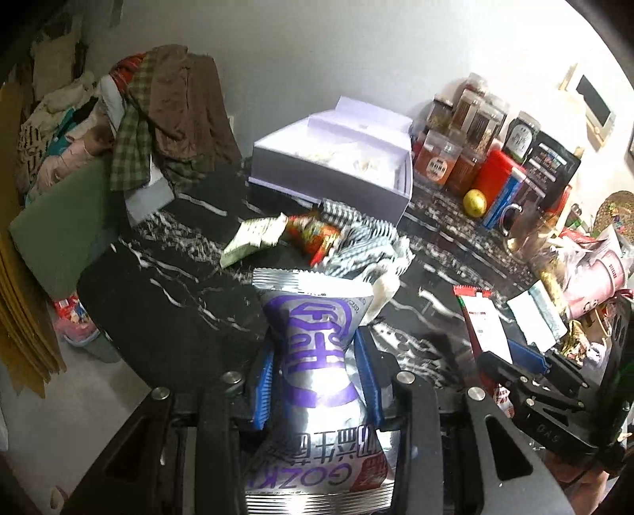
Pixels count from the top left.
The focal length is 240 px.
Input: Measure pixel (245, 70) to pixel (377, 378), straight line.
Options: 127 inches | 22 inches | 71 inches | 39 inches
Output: 39 inches
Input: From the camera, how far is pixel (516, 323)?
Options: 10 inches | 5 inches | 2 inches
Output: 10 inches
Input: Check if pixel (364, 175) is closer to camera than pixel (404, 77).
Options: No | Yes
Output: Yes
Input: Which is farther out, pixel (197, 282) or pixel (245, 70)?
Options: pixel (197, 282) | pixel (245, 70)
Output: pixel (245, 70)
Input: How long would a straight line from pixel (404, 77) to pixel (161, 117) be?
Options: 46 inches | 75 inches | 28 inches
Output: 28 inches
